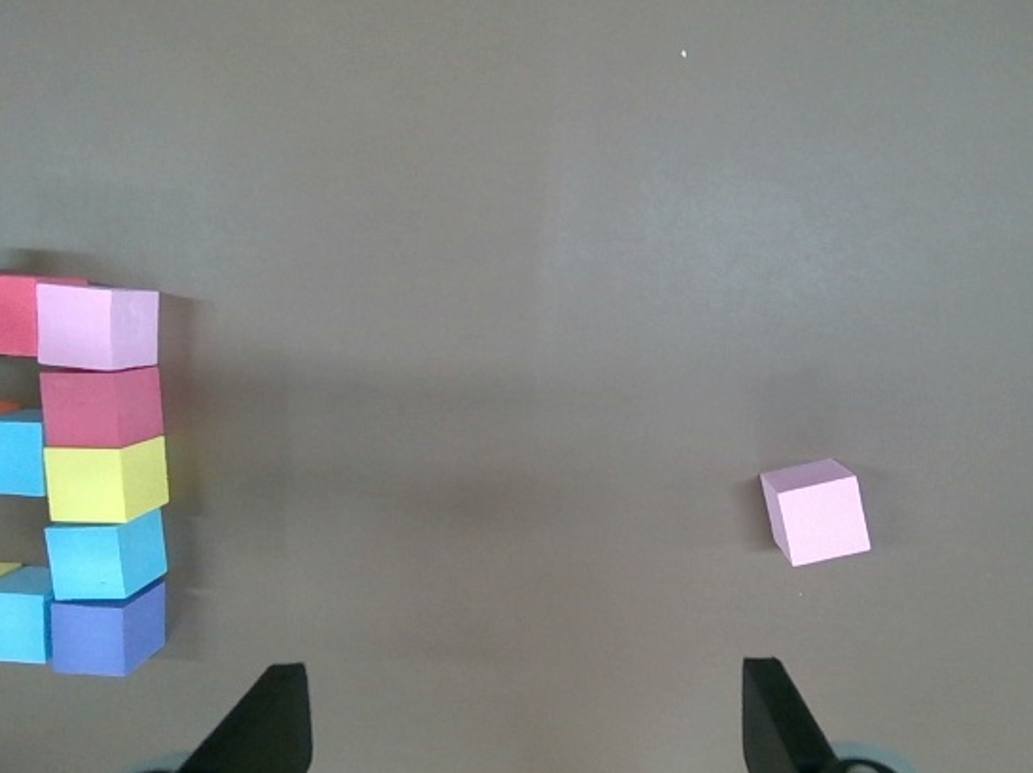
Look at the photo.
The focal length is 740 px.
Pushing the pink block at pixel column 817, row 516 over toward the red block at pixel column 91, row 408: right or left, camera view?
left
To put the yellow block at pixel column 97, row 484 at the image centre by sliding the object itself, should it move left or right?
right
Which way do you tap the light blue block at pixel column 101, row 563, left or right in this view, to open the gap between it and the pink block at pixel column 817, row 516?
left
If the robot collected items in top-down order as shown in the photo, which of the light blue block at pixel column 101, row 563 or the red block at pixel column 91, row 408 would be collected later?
the light blue block
